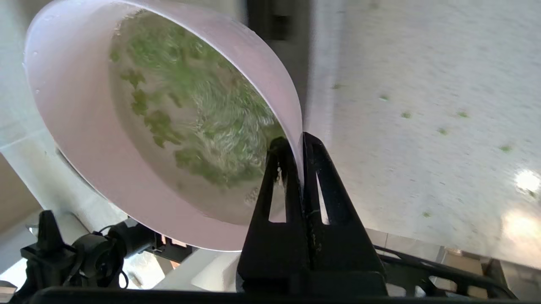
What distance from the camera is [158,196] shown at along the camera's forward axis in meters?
0.203

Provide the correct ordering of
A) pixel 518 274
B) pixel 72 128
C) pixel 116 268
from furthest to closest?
pixel 116 268, pixel 518 274, pixel 72 128

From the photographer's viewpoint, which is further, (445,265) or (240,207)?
(445,265)

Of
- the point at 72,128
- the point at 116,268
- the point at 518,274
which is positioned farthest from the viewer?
the point at 116,268

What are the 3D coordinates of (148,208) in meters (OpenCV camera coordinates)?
(-0.089, 0.040, 0.196)

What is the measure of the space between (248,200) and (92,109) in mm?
119

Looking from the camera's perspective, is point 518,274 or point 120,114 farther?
point 518,274

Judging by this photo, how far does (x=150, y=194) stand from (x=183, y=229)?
0.037 meters

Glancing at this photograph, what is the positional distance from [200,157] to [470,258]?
41.7 centimetres

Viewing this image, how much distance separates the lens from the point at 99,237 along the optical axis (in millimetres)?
556

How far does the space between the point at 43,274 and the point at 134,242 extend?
0.514 feet

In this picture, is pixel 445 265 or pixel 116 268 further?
pixel 116 268

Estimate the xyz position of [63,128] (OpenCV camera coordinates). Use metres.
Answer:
(-0.127, -0.015, 0.165)

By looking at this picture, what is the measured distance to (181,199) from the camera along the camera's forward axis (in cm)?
20.9

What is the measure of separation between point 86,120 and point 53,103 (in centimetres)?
2.1

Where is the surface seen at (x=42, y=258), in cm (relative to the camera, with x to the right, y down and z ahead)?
(-41.3, 19.0, 48.5)

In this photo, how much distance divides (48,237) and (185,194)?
1.492ft

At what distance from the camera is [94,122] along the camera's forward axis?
0.180 metres

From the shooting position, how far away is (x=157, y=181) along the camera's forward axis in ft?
0.681

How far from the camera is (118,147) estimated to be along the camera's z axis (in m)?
0.194

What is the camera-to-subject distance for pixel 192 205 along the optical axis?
207mm

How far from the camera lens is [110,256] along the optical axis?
0.565 metres

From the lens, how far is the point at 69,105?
0.539 feet
